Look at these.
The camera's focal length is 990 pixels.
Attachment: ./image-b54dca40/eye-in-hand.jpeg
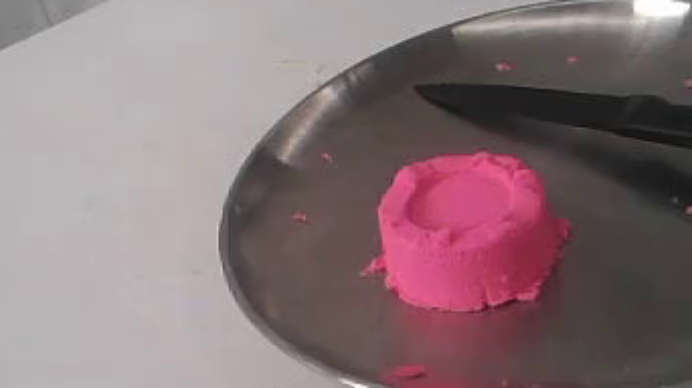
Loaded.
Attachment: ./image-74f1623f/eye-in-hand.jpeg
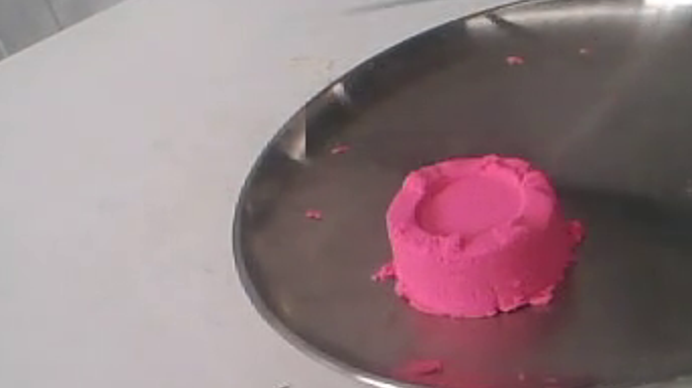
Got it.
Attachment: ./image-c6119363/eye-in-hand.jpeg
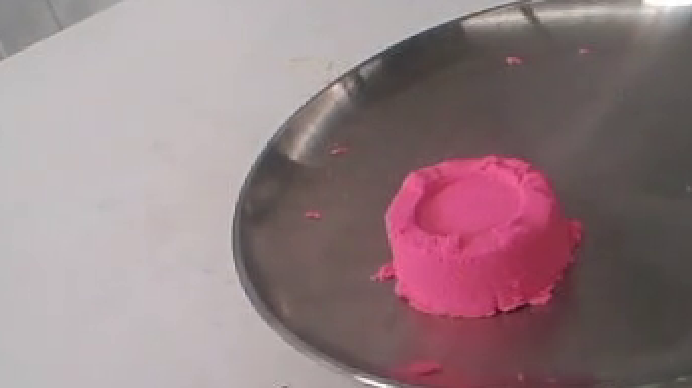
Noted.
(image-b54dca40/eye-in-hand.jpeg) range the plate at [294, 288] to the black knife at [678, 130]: 15.5 cm
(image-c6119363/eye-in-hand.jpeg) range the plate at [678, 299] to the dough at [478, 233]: 6.8 cm
